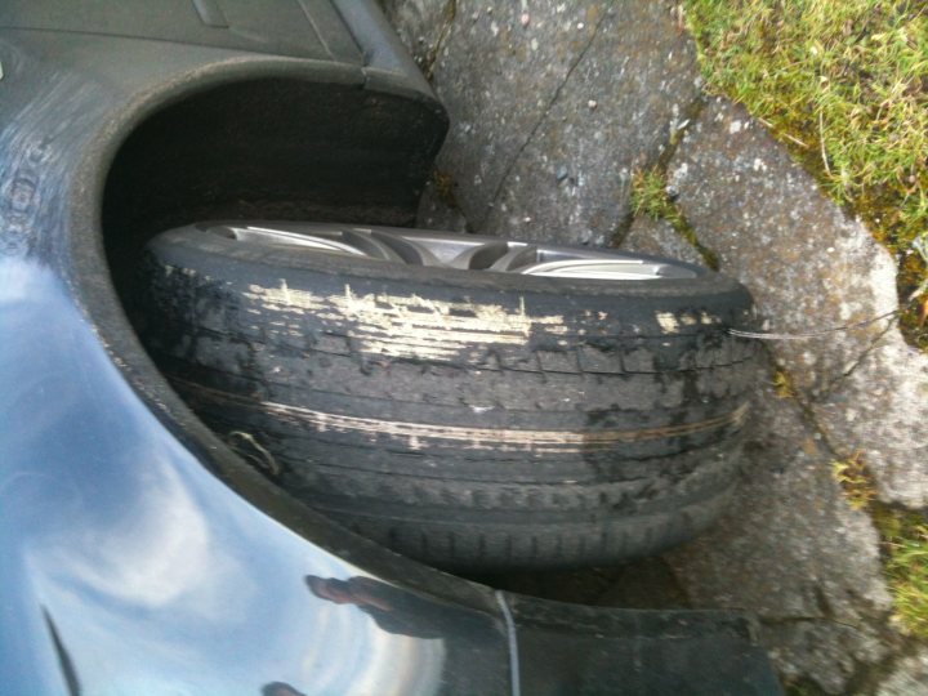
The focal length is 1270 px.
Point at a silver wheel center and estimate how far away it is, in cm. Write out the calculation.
Position in the image: (458, 250)
Edge pixels: (210, 231), (694, 273)
Span in pixels = √((694 - 210)² + (273 - 231)²) = 486 px
Physical span ≈ 48.9 cm
Depth = focal length × physical span / span in pixels = 1270 × 48.9 / 486 = 127.8 cm
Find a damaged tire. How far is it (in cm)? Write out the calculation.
Position in the image: (462, 383)
Edge pixels: (137, 321), (735, 440)
Span in pixels = √((735 - 137)² + (440 - 321)²) = 610 px
Physical span ≈ 48.9 cm
Depth = focal length × physical span / span in pixels = 1270 × 48.9 / 610 = 101.8 cm
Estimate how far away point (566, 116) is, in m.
1.470
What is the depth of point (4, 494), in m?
0.901
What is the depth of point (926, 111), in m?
1.201
